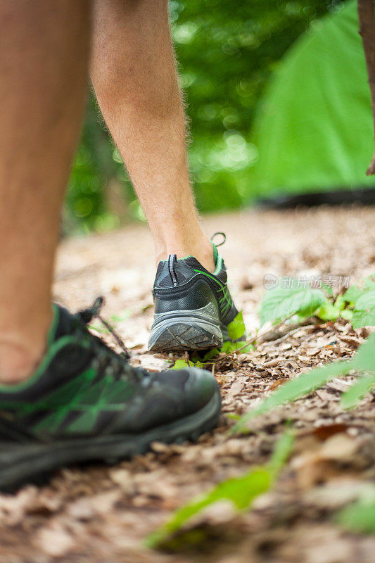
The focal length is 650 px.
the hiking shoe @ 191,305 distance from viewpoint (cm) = 81.5
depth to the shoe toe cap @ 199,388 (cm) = 64.0
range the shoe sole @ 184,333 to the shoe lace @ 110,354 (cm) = 17.0
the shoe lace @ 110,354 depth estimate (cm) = 64.3
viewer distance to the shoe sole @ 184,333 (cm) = 79.5
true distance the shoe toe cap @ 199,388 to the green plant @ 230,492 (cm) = 16.3
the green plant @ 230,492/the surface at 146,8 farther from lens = surface at 146,8
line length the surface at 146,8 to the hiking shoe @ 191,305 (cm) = 37.9
